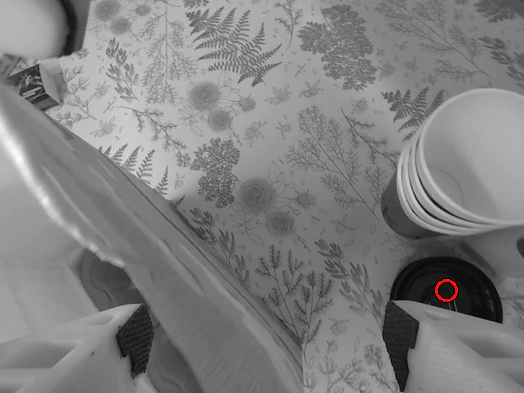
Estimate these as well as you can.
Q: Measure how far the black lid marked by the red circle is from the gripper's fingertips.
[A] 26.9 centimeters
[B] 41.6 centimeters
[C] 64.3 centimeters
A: [A] 26.9 centimeters
